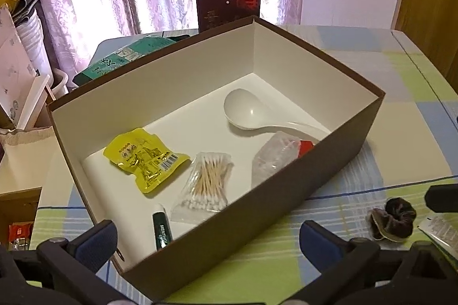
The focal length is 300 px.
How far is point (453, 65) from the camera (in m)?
0.714
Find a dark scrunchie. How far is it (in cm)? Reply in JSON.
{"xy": [393, 218], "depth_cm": 28.7}
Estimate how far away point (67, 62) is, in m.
1.533
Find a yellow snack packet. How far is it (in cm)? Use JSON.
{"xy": [146, 159], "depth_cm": 38.9}
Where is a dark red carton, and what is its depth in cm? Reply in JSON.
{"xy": [228, 5], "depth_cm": 43.5}
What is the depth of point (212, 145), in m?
0.419
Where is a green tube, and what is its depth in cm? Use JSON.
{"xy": [163, 232], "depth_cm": 33.6}
